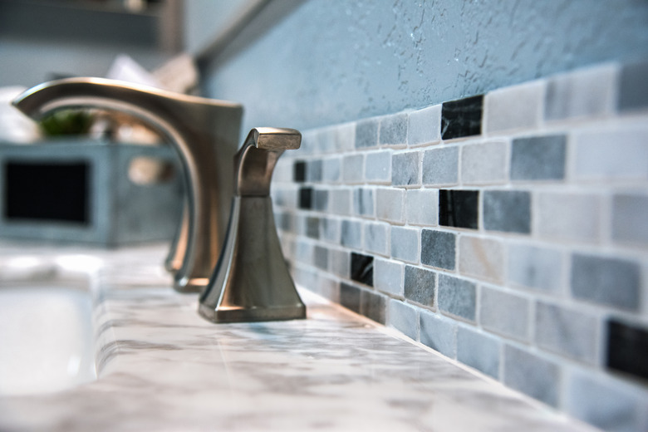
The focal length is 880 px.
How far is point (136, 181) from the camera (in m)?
0.712
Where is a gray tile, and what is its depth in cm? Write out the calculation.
Pixel: (606, 281)
Endpoints: (571, 269), (639, 291)
Apparent span = sqrt((639 - 571)**2 + (291 - 269)**2) = 71 px
Actual span ~ 2.3 cm
Distance from the camera = focal length * actual span / apparent span = 880 * 2.3 / 71 = 28.5 cm
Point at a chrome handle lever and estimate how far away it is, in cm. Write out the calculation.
Pixel: (253, 241)
Endpoints: (247, 321), (263, 128)
Apparent span = sqrt((263 - 247)**2 + (321 - 128)**2) = 194 px
Actual span ~ 9.1 cm
Distance from the camera = focal length * actual span / apparent span = 880 * 9.1 / 194 = 41.3 cm
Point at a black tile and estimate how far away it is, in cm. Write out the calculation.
Pixel: (462, 117)
Endpoints: (441, 135), (483, 100)
Apparent span = sqrt((483 - 441)**2 + (135 - 100)**2) = 55 px
Actual span ~ 2.1 cm
Distance from the camera = focal length * actual span / apparent span = 880 * 2.1 / 55 = 33.6 cm
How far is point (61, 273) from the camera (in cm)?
58.5
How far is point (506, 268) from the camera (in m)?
0.326
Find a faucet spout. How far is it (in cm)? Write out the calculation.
Pixel: (191, 144)
Endpoints: (100, 78), (226, 228)
Apparent span = sqrt((226 - 100)**2 + (228 - 78)**2) = 196 px
Actual span ~ 11.1 cm
Distance from the camera = focal length * actual span / apparent span = 880 * 11.1 / 196 = 49.8 cm
